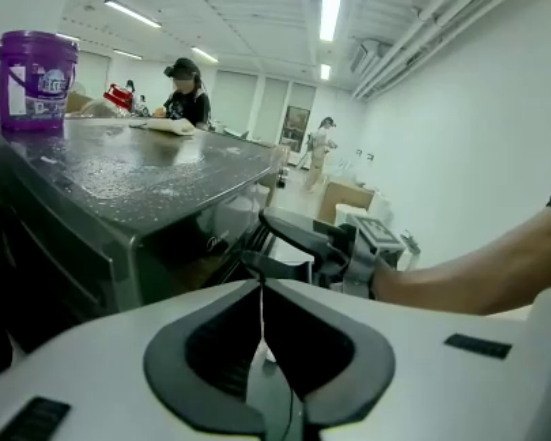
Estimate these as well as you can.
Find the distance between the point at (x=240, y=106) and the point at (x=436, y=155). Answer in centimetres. 411.6
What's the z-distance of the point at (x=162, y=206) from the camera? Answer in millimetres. 150
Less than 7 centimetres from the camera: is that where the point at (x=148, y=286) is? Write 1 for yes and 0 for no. 0
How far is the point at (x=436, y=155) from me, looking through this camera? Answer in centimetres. 170.1
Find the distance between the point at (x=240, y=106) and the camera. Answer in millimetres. 4304
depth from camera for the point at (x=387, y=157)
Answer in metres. 2.930
